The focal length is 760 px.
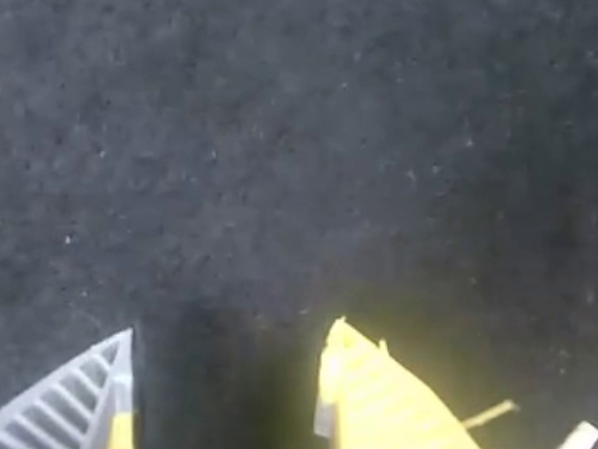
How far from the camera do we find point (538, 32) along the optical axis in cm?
14.1

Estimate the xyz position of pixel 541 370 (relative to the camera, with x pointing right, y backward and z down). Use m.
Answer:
(0.047, -0.155, 0.029)

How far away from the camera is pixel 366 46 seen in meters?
0.14

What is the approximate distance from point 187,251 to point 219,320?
0.01 metres

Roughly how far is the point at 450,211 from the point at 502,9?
0.04m

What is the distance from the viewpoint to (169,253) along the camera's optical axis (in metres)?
0.13

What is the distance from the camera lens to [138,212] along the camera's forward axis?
13.2cm

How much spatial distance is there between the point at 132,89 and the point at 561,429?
0.351 feet

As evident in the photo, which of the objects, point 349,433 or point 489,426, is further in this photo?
point 489,426

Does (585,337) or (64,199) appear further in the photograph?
(585,337)

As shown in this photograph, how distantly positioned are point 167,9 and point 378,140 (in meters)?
0.04

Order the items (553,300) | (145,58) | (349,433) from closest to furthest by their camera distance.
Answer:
(349,433), (145,58), (553,300)

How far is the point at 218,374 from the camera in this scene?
14.0 cm

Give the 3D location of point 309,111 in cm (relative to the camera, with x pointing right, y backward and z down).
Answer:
(0.2, -13.5, -2.0)

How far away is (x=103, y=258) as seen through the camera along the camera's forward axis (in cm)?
13.2

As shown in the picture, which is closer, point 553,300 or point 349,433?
point 349,433

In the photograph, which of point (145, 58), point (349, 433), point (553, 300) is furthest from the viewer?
point (553, 300)

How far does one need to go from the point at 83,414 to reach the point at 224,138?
54 mm

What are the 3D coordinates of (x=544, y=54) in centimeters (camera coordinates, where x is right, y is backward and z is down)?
(4.3, -14.2, -3.0)

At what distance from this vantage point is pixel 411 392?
0.11m

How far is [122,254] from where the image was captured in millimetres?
132

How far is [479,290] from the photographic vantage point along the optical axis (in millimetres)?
149

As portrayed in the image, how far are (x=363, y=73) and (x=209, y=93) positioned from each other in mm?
27
